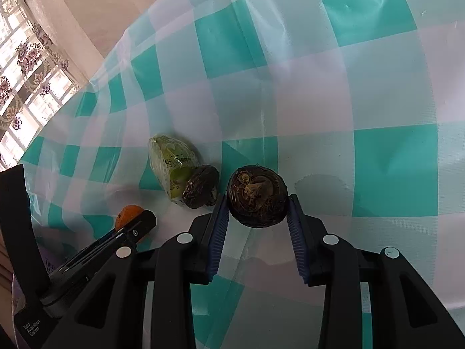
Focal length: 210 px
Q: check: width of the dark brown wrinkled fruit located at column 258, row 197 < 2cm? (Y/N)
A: N
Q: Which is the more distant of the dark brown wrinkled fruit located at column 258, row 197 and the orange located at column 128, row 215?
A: the orange
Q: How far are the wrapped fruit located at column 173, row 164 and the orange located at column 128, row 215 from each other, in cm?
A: 7.6cm
